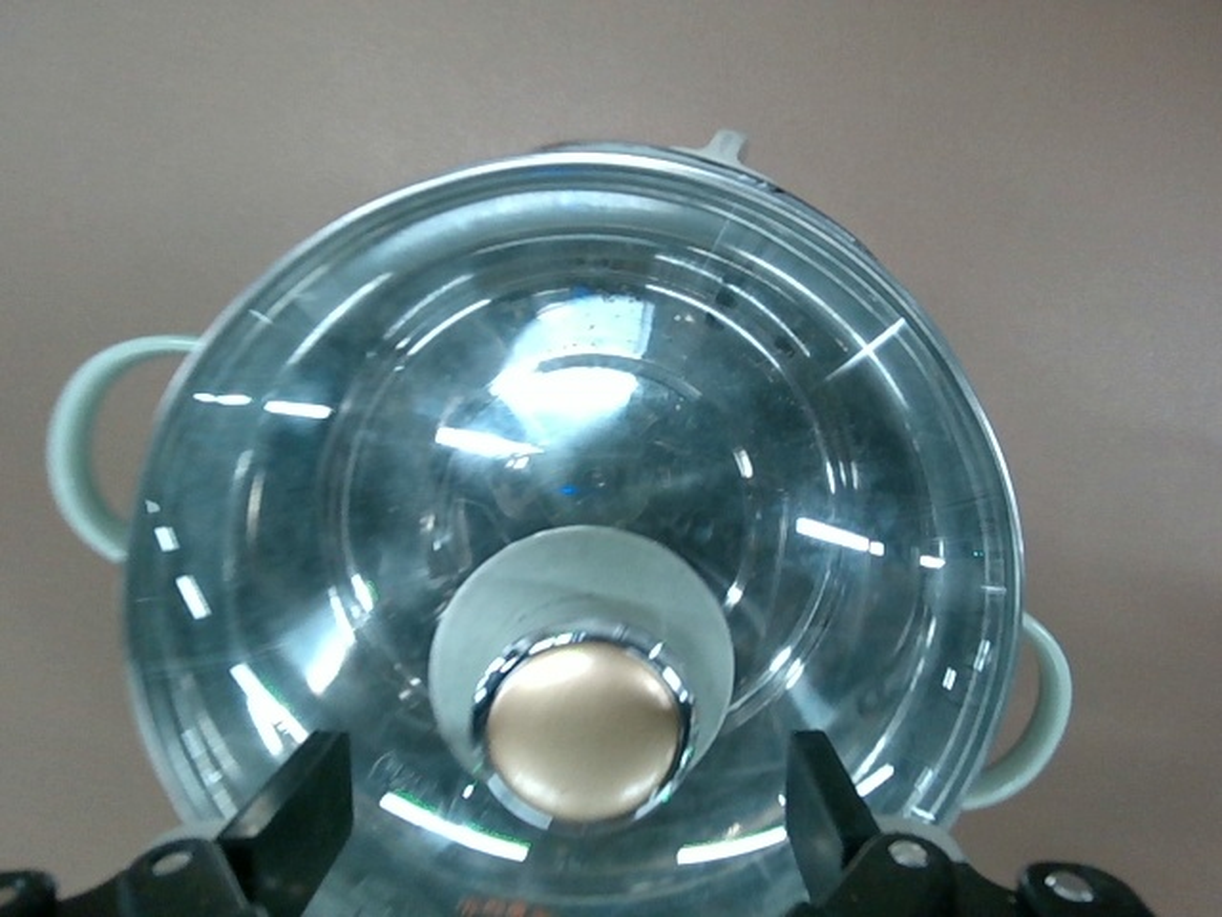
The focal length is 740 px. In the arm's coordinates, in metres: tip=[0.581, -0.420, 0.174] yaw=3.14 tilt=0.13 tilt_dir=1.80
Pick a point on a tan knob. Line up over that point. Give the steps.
Tan knob: at (583, 723)
Where the gripper would land: (570, 746)
Offset right in the image ≈ 0.004 m
Offset up in the image ≈ 0.018 m
Image right, in the arm's axes = (cos(yaw), sin(yaw)) = (cos(3.14), sin(3.14)) = (-1.000, 0.002)
Image up, in the arm's axes = (-sin(yaw), cos(yaw)) = (-0.002, -1.000)
Move = offset right × image right + offset up × image up = 0.004 × (-1.000, 0.002) + 0.018 × (-0.002, -1.000) = (-0.004, -0.018) m
Target = tip + move = (0.581, -0.420) + (-0.004, -0.018) = (0.577, -0.438) m
Distance to move = √((-0.004)² + (-0.018)²) = 0.018 m
Lined up already (within 0.02 m)? 0.018 < 0.02, so yes
